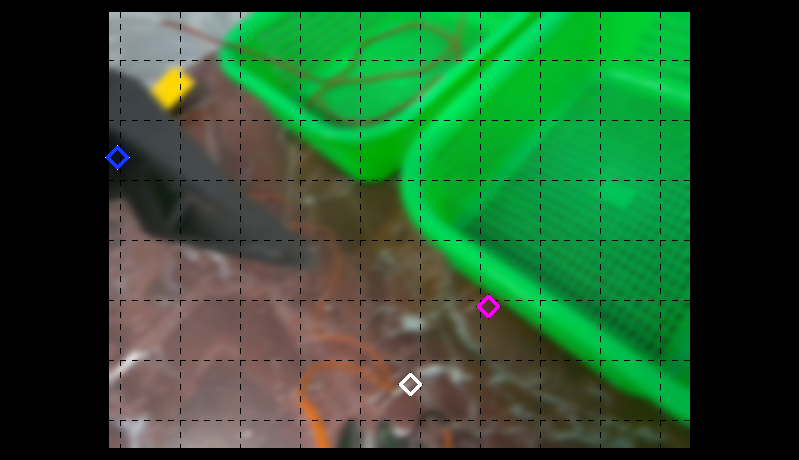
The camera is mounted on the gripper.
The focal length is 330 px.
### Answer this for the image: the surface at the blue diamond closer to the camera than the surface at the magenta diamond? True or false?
True

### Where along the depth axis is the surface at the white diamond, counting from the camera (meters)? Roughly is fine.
I'd say 0.26 meters.

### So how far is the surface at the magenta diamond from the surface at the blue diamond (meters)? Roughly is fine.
I get 0.27 meters.

